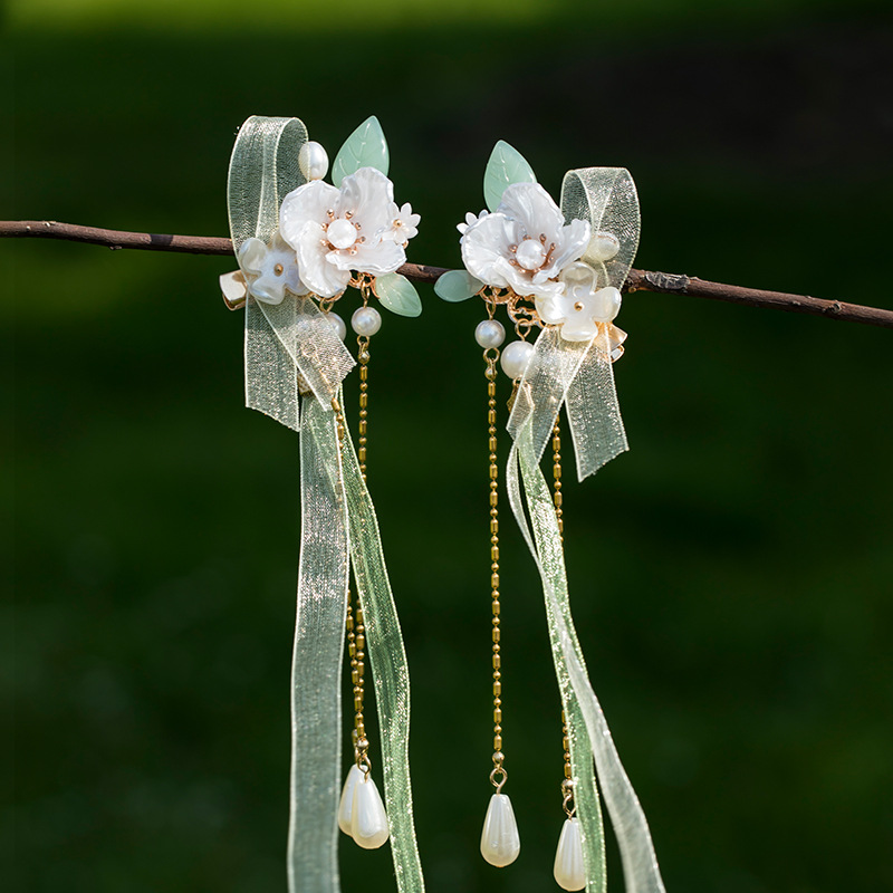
**Question:** Would you mind estimating how wide the mint green leaf charm at (362, 151) is? No need to be exact.
**Answer:** 1 centimeter.

**Question:** Would you mind estimating how wide the teardrop pearl pendant at (363, 810) is? No need to be exact.
**Answer:** 1 centimeter.

**Question:** Which is bigger, really: the teardrop pearl pendant at (363, 810) or the gold bead chain at (493, 573)?
**Answer:** The gold bead chain.

**Question:** From where this photo was taken, how far away is the gold bead chain at (493, 573)? No need to be exact.
**Answer:** 34 centimeters.

**Question:** Along the viewing direction, how far away is the teardrop pearl pendant at (363, 810)? No need to be exact.
**Answer:** 34 centimeters.

**Question:** what depth is the sheer green ribbon at (591, 357) at
No need to be exact.
**Answer:** 34 centimeters.

